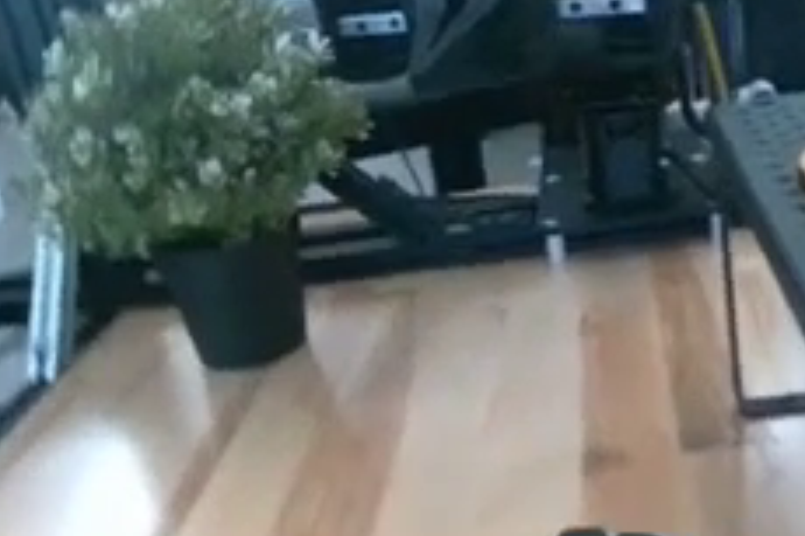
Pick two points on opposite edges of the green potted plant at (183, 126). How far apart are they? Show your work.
True span ≈ 17.3 cm
Edge pixels: (65, 18), (295, 229)
Apparent span = √((295 - 65)² + (229 - 18)²) = 312 px
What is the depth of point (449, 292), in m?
0.728
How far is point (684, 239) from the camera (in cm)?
74.8
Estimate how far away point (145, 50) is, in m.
0.568
